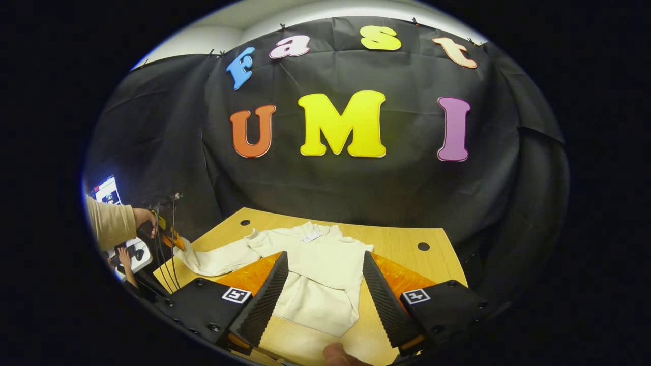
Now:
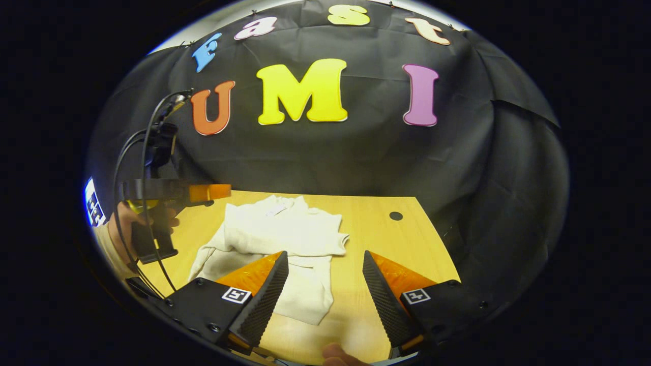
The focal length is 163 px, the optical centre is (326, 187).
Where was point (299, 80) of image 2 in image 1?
[340, 113]
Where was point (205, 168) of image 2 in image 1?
[243, 188]
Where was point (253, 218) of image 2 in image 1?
[289, 242]
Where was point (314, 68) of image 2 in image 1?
[354, 101]
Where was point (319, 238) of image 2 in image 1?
[352, 266]
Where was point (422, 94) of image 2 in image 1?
[455, 129]
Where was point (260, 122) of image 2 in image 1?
[302, 152]
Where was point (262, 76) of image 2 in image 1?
[304, 104]
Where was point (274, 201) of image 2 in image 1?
[310, 228]
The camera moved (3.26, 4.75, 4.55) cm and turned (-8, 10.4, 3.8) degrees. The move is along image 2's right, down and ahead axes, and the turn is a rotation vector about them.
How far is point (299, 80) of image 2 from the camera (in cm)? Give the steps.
Match in image 1: (340, 113)
Lens distortion: too large to triangulate
Estimated depth ≈ 50.5 cm
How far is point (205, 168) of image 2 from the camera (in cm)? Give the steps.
Match in image 1: (243, 188)
Lens distortion: too large to triangulate
Estimated depth ≈ 75.8 cm
